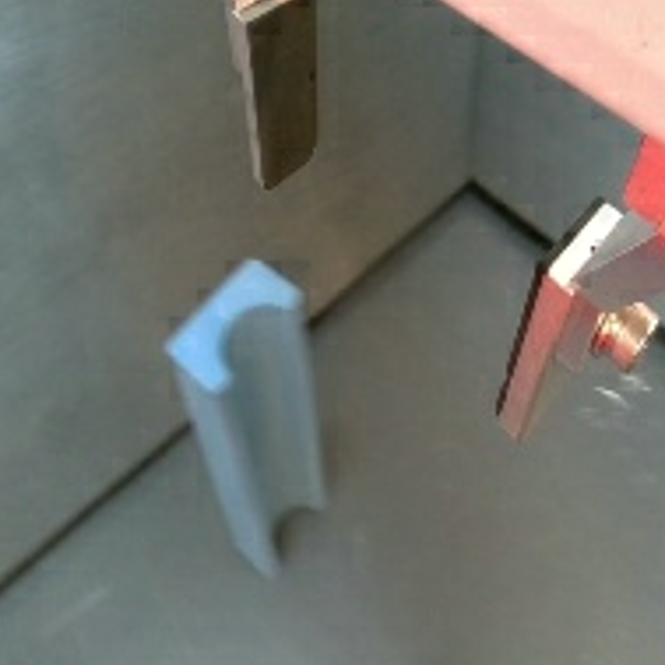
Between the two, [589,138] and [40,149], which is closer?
[40,149]

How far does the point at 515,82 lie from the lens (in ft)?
1.11

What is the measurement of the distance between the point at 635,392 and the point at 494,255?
3.89 inches

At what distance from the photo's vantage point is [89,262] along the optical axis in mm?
254

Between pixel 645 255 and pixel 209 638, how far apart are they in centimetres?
19.9

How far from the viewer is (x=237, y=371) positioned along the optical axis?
0.18 metres

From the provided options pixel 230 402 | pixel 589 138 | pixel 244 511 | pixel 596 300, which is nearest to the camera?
pixel 596 300

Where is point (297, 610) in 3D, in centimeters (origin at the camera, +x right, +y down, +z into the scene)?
(-1.5, 8.8, 22.9)

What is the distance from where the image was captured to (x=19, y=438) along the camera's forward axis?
241 millimetres

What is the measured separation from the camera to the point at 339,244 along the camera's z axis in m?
0.31

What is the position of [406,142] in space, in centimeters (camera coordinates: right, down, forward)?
(4.4, -8.4, 33.1)

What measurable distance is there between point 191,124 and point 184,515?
141 millimetres

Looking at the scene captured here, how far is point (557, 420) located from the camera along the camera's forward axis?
0.27m

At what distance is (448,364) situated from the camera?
0.29m

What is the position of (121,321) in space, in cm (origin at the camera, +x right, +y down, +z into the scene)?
(-9.8, -0.3, 26.0)

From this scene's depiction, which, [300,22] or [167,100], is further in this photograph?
[167,100]

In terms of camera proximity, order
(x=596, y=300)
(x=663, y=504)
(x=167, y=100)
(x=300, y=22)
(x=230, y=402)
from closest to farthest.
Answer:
1. (x=596, y=300)
2. (x=300, y=22)
3. (x=230, y=402)
4. (x=663, y=504)
5. (x=167, y=100)

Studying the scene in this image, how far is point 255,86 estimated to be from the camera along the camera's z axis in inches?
4.98

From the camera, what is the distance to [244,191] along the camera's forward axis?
11.30 inches

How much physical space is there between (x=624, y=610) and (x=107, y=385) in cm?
23.8

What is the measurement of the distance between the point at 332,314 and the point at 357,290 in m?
0.02

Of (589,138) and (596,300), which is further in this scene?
(589,138)

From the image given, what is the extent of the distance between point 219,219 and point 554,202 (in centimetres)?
19.0
